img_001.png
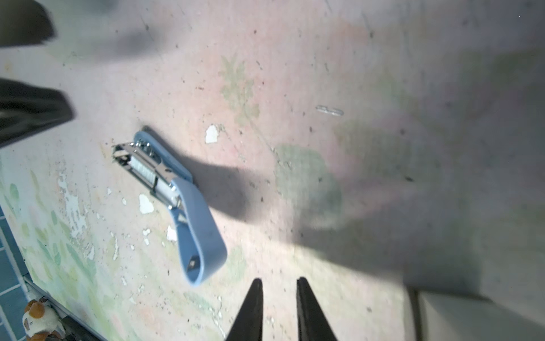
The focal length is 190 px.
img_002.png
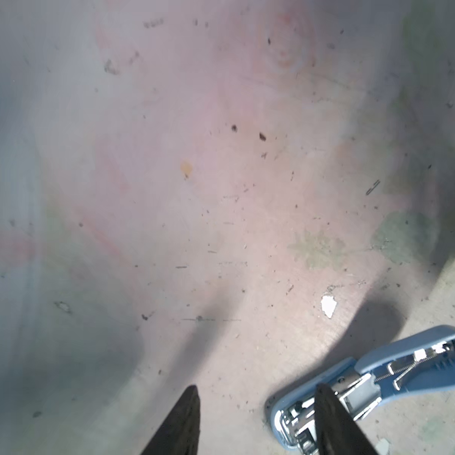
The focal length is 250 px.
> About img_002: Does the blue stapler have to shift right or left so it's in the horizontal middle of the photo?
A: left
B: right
A
